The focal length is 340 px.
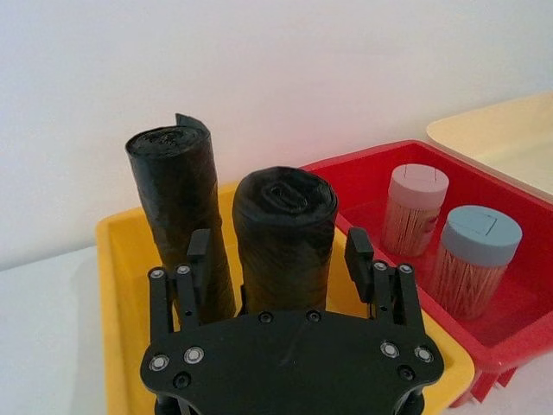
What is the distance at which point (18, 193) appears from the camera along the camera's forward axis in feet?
1.070

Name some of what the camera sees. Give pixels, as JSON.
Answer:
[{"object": "yellow bin", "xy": [117, 251]}, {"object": "garbage bag", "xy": [283, 226]}]

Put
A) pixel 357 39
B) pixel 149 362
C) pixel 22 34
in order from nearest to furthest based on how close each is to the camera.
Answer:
pixel 149 362
pixel 22 34
pixel 357 39

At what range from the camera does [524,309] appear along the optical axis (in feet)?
1.035

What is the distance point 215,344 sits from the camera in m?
0.108

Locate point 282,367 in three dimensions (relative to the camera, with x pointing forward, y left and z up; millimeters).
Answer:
(101, -2, -47)

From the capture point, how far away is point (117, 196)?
0.368m

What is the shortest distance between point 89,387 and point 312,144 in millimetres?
343

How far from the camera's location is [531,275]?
340mm

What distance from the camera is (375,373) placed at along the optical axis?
9.9cm

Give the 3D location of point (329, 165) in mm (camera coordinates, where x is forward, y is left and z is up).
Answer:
(404, -64, 52)

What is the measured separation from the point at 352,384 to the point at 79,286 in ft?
1.016

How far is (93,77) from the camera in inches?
11.73

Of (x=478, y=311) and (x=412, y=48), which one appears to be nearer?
(x=478, y=311)

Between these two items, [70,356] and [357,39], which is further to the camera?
[357,39]

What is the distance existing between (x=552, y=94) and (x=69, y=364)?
751mm

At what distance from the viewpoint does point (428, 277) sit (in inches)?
13.47

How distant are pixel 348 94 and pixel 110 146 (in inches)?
11.25
